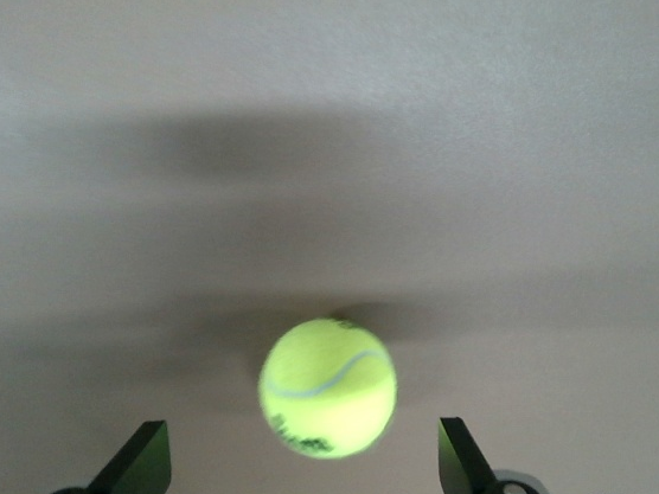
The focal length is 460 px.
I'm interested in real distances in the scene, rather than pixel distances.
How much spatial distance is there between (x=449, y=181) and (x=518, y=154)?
0.119 feet

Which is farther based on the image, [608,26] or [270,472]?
[270,472]

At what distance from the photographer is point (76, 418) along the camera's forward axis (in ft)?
0.888

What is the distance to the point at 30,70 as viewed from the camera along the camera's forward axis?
0.722ft

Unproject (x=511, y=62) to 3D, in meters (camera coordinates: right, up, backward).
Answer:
(0.086, 0.088, -0.218)

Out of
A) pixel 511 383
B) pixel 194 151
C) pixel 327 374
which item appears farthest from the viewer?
pixel 511 383

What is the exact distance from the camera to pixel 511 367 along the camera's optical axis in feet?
0.857

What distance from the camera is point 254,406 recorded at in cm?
26.8

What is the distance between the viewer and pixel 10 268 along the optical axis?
0.809ft

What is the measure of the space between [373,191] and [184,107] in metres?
0.102

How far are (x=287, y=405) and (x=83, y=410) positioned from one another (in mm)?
145

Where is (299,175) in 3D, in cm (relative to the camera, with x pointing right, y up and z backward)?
(-1.5, 3.6, -23.3)

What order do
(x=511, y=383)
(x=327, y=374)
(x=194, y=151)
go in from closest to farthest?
(x=327, y=374)
(x=194, y=151)
(x=511, y=383)

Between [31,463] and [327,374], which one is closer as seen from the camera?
[327,374]

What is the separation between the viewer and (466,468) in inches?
4.54

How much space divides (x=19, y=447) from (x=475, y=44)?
34.3cm

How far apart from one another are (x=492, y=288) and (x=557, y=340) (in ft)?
0.170

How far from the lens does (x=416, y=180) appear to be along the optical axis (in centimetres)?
23.3

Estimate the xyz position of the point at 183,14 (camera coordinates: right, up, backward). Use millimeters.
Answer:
(-67, 107, -214)

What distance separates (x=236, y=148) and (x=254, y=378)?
0.129m

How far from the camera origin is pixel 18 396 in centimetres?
26.7

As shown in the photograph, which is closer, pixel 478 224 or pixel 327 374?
pixel 327 374

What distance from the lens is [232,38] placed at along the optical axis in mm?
216
